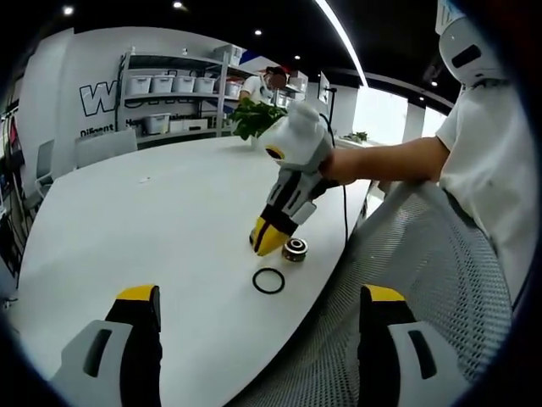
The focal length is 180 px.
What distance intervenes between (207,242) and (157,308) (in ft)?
0.704

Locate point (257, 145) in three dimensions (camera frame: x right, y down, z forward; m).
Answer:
(-0.058, -0.338, 0.955)

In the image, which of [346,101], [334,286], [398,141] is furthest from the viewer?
[346,101]

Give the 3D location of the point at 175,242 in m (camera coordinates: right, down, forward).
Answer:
(-0.159, 0.063, 0.278)

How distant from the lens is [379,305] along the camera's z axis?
7.3cm

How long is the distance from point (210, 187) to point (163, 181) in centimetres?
17.6

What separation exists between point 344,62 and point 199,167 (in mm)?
5215

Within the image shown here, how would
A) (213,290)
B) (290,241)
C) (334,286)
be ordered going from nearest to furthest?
(213,290), (334,286), (290,241)

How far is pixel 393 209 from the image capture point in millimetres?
278

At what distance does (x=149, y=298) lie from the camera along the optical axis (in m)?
0.076

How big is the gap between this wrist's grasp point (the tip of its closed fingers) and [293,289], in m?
0.130

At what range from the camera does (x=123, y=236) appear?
10.30 inches

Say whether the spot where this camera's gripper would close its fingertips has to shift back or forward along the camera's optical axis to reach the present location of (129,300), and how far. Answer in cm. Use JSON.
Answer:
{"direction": "back", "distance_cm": 4.8}

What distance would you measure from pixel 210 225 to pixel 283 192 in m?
0.165

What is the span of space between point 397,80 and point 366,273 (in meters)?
5.593

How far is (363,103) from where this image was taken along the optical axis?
14.201 ft

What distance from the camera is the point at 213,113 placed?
273.3 centimetres

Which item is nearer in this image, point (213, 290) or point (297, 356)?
point (297, 356)

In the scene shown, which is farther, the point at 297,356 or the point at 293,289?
the point at 293,289

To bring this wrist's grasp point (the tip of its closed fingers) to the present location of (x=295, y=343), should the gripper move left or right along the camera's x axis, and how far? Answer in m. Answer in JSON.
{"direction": "right", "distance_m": 0.031}

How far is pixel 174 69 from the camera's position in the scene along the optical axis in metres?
1.897

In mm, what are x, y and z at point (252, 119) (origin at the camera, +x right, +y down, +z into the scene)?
(-77, -456, 860)

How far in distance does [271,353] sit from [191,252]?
194 millimetres

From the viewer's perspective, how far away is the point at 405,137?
396.3cm

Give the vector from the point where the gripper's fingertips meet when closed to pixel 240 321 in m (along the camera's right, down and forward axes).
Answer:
(-0.035, 0.076, 0.062)

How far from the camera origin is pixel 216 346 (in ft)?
0.473

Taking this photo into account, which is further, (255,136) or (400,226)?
(255,136)
